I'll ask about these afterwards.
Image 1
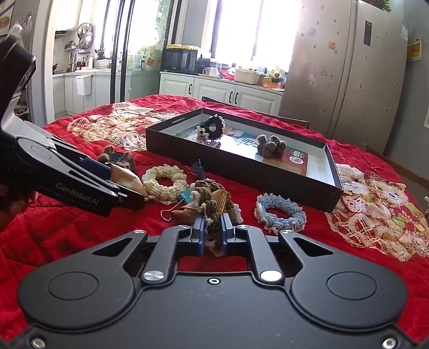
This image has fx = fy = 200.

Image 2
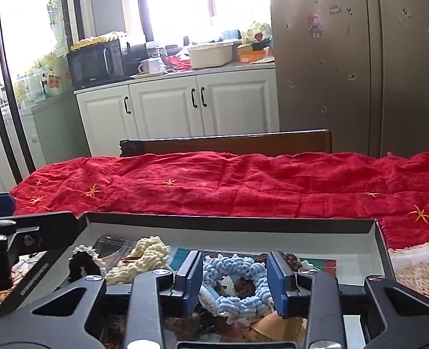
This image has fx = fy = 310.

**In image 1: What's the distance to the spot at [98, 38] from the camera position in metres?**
2.69

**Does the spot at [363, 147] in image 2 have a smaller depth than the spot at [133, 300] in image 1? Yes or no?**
no

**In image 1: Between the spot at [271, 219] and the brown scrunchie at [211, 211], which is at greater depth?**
spot at [271, 219]

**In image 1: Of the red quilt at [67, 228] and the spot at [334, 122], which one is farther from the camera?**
spot at [334, 122]

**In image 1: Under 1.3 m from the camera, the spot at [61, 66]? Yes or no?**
no

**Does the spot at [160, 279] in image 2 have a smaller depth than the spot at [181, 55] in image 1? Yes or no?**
yes

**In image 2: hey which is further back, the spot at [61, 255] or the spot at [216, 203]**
spot at [216, 203]

